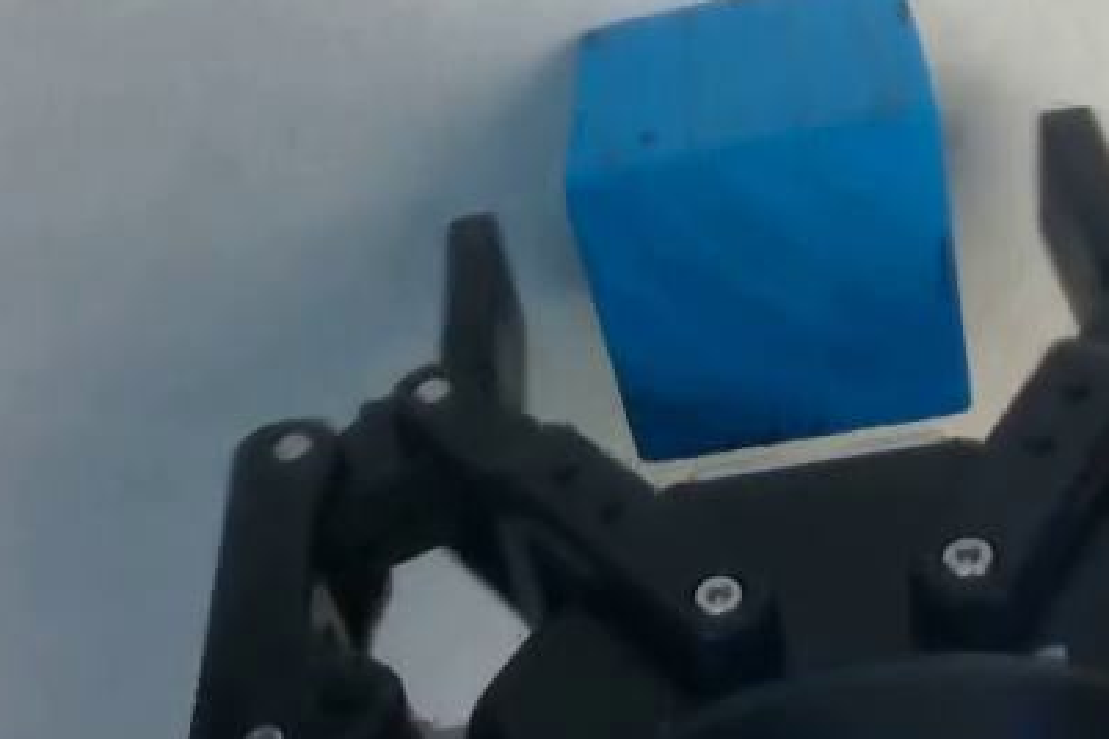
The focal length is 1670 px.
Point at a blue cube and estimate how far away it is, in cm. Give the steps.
Position in the image: (762, 235)
Edges: (578, 243), (946, 186)
Apparent span = √((946 − 578)² + (243 − 186)²) = 372 px
True span ≈ 4.8 cm
Distance = focal length × true span ÷ apparent span = 1670 × 4.8 ÷ 372 = 21.5 cm
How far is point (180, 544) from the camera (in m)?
0.331
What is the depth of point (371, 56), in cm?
26.7
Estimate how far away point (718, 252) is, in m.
0.223
